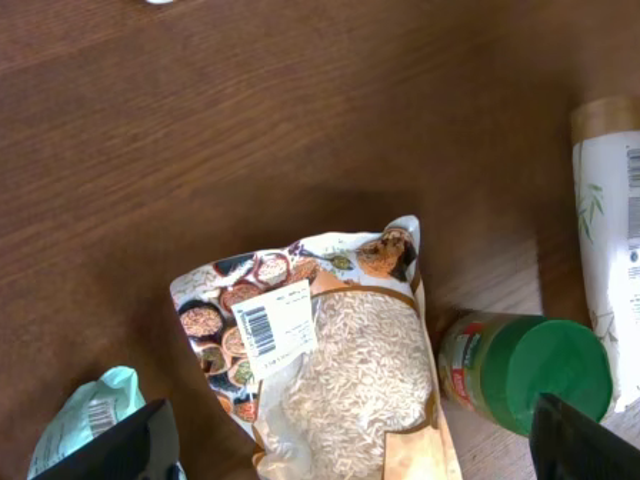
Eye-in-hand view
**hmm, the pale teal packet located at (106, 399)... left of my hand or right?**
It's left for the pale teal packet located at (106, 399).

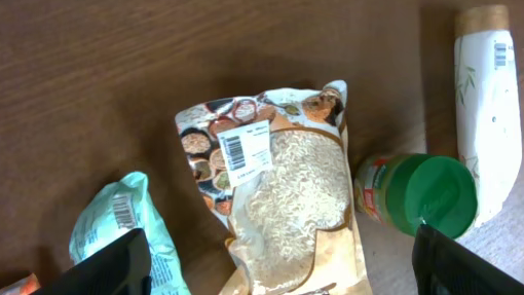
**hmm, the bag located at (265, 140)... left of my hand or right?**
It's left for the bag located at (265, 140).

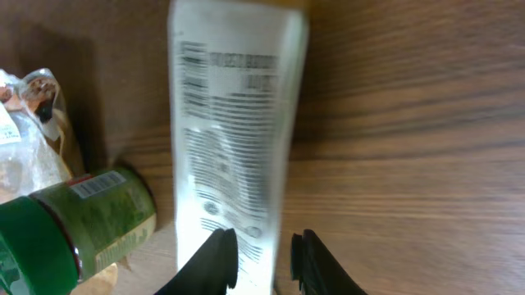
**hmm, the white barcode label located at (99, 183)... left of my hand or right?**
It's left for the white barcode label located at (99, 183).

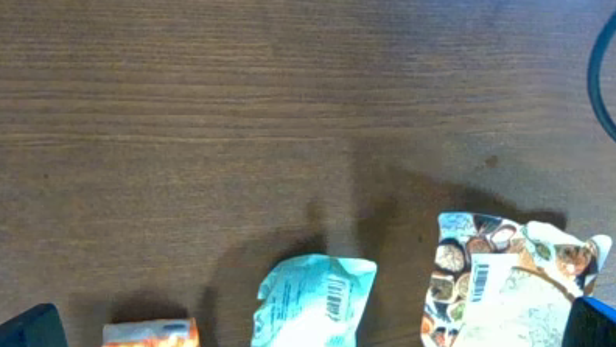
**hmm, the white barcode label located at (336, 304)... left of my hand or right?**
It's right for the white barcode label located at (336, 304).

